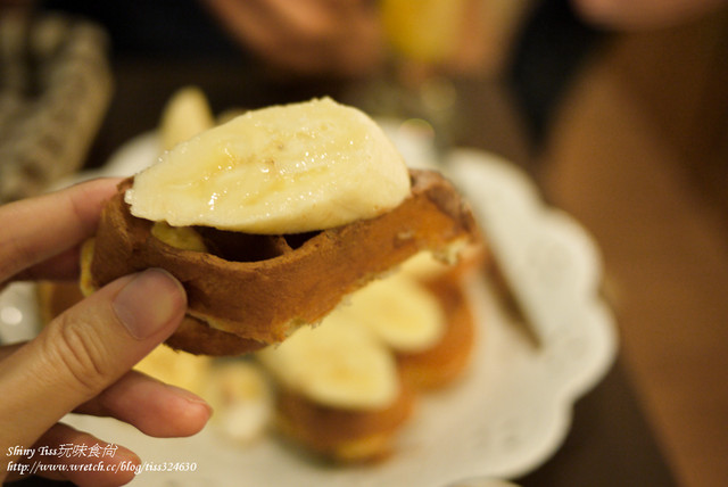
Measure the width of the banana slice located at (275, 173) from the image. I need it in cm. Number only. 2.5
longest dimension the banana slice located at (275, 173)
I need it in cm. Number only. 5.6
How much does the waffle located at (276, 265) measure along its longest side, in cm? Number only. 8.0
